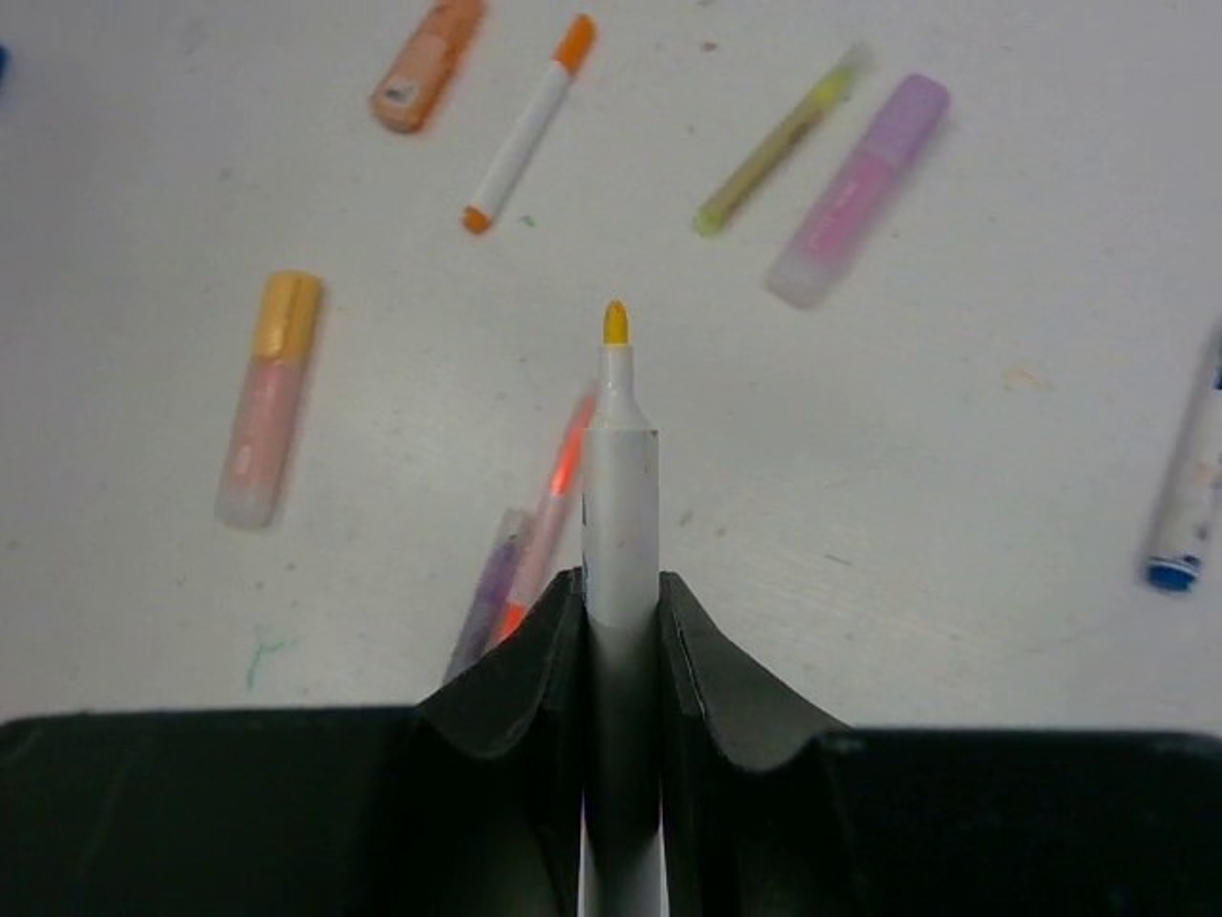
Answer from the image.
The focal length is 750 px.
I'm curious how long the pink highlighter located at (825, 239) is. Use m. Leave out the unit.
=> 0.118
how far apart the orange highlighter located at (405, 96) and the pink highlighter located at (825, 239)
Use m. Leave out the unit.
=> 0.211
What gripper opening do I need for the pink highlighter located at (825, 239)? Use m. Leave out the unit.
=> 0.022
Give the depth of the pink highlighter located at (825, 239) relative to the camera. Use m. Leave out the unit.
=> 0.322
